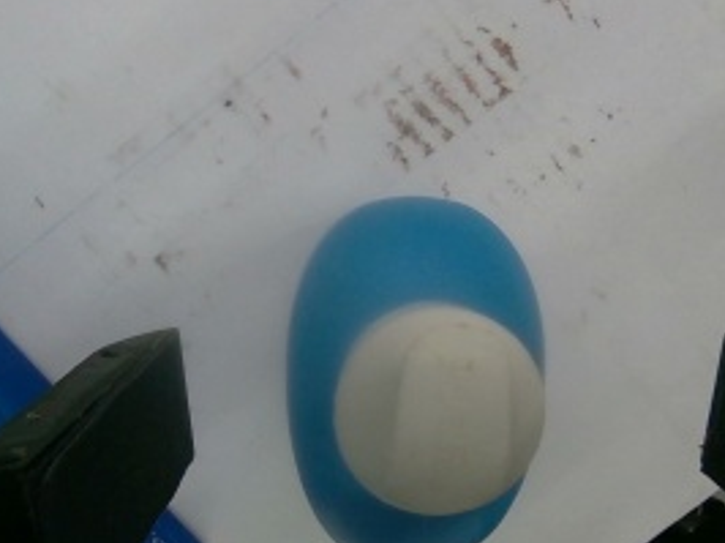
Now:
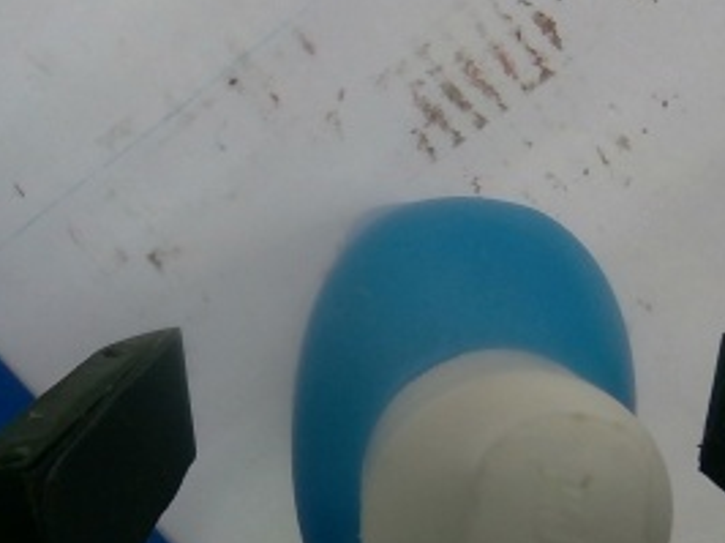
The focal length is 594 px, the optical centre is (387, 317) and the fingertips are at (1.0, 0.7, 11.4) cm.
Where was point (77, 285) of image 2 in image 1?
[92, 286]
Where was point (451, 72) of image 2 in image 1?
[420, 91]
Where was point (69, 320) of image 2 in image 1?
[85, 317]
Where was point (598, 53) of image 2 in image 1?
[550, 72]
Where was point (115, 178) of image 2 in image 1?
[125, 190]
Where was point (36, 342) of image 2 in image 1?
[56, 338]
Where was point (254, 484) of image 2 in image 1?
[255, 461]
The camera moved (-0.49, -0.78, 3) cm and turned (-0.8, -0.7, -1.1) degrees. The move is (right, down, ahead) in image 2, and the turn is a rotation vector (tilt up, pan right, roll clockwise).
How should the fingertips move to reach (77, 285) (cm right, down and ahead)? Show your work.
In image 1: (92, 286)
Lens distortion: small
Corrected for the turn = (92, 286) rotated by (0.8, 0.7, 1.1) degrees = (101, 272)
Parallax in x = 101 - 77 = 24 px
Pixels from centre = 101 - 387 = -286 px
Depth = (focal length * move right - pixels from centre * move ahead) / parallax = (594 * (-0.49) - (-286) * 3) / 24 = (-291.06 - (-858)) / 24 = 566.94 / 24 = 23.6 cm
Right of the camera = (x - centre x) * depth / focal length = (77 - 387) * 23.6 / 594 = -12.3 cm
Down from the camera = (y - centre y) * depth / focal length = (285 - 317) * 23.6 / 594 = -1.3 cm
From the fingertips = (right, down, depth) - fingertips = (-12.3, -1.3, 23.6) - (1.0, 0.7, 11.4) = (-13.3, -2.0, 12.2) cm
Between the fingers? no
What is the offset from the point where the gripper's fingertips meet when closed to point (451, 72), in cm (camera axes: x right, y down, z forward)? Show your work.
In image 1: (420, 91)
Lens distortion: small
Corrected for the turn = (420, 91) rotated by (0.8, 0.7, 1.1) degrees = (432, 82)
Parallax in x = 432 - 451 = -19 px
Pixels from centre = 432 - 387 = 45 px
Depth = (focal length * move right - pixels from centre * move ahead) / parallax = (594 * (-0.49) - 45 * 3) / (-19) = (-291.06 - 135) / (-19) = -426.06 / (-19) = 22.4 cm
Right of the camera = (x - centre x) * depth / focal length = (451 - 387) * 22.4 / 594 = 2.4 cm
Down from the camera = (y - centre y) * depth / focal length = (72 - 317) * 22.4 / 594 = -9.2 cm
From the fingertips = (right, down, depth) - fingertips = (2.4, -9.2, 22.4) - (1.0, 0.7, 11.4) = (1.4, -9.9, 11.0) cm
Between the fingers? no
